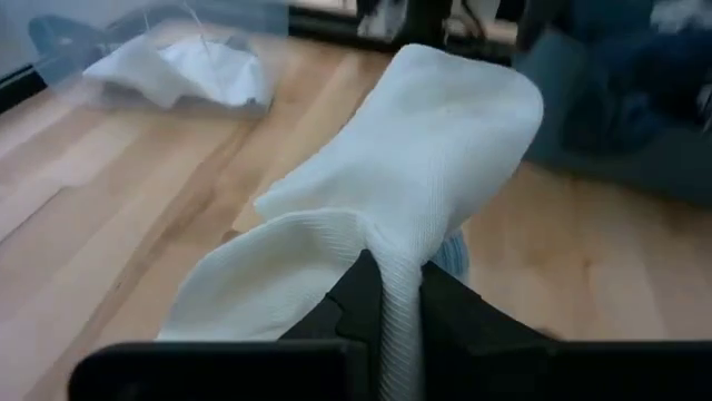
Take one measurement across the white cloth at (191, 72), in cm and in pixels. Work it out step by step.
Real span ~ 16.8 cm
Edges: (83, 72), (264, 72)
Span in pixels = 264 - 83 = 181 px
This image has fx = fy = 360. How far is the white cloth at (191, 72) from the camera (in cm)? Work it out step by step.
Depth = focal length * real span / span in pixels = 360 * 16.8 / 181 = 33.4 cm
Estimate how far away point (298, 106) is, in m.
0.386
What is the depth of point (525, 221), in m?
0.297
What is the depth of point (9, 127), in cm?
33.1
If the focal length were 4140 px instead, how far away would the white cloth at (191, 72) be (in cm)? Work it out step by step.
Depth = focal length * real span / span in pixels = 4140 * 16.8 / 181 = 384.3 cm
